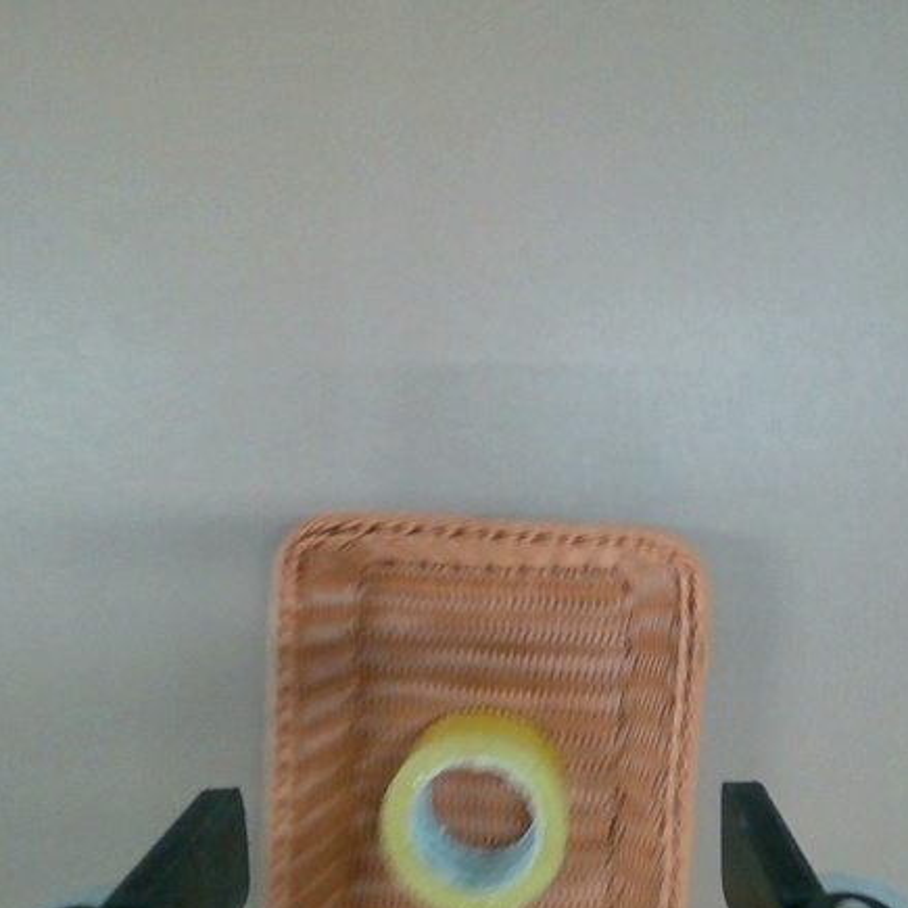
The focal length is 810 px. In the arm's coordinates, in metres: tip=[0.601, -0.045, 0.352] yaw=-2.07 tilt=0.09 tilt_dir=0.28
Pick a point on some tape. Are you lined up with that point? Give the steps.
Tape: at (464, 881)
Spot straight below the gripper: (550, 572)
Offset right in the image ~ -0.054 m
Offset up in the image ~ -0.190 m
Image right, in the arm's axes = (cos(yaw), sin(yaw)) = (cos(-2.07), sin(-2.07)) = (-0.479, -0.878)
Image up, in the arm's axes = (-sin(yaw), cos(yaw)) = (0.878, -0.479)
Move = offset right * image right + offset up * image up = -0.054 * (-0.479, -0.878) + (-0.190) * (0.878, -0.479) = (-0.141, 0.138) m
Goal = tip + move = (0.601, -0.045) + (-0.141, 0.138) = (0.460, 0.093) m
Length of the move = sqrt((-0.141)**2 + 0.138**2) = 0.197 m
Lined up (within 0.02 m)? 0.197 >= 0.02, so no
